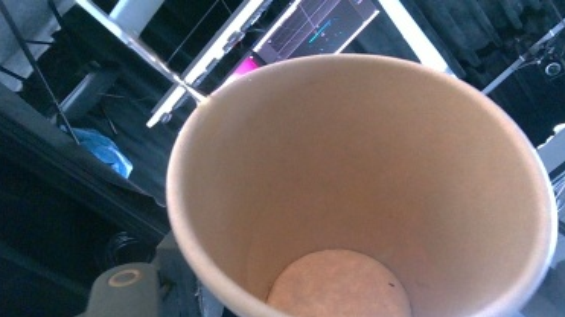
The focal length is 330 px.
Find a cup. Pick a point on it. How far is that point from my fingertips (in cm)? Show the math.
Where the fingertips would meet: at (331, 202), depth: about 11.2 cm
Cup: at (349, 198), depth: about 13.3 cm
Ahead = object depth - fingertip depth = 13.3 - 11.2 = 2.1 cm
Right of the fingertips: about 0.9 cm
Down from the fingertips: about 0.0 cm
Distance = sqrt(ahead^2 + right^2 + down^2) = sqrt(2.1^2 + 0.9^2 + 0.0^2) = 2.3 cm
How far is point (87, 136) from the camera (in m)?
1.64
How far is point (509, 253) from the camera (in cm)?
6.6
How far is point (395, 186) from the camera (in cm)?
11.4
